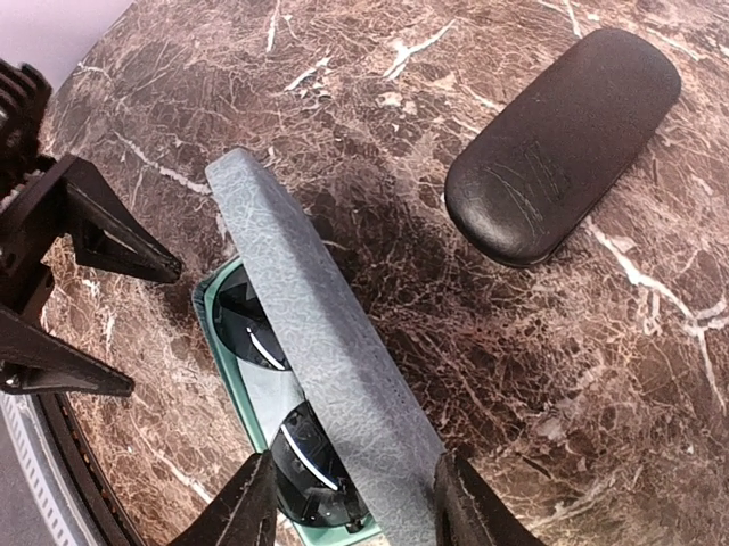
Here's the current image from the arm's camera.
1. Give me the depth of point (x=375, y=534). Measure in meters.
Around 0.152 m.
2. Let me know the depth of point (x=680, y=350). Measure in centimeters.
Approximately 14.0 cm.
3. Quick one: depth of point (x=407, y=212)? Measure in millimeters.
Estimated at 201 mm.
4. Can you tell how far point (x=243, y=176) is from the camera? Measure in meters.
I'd estimate 0.130 m.
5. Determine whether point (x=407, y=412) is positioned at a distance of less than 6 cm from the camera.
No.
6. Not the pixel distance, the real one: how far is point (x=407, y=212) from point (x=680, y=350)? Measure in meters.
Looks like 0.159 m.
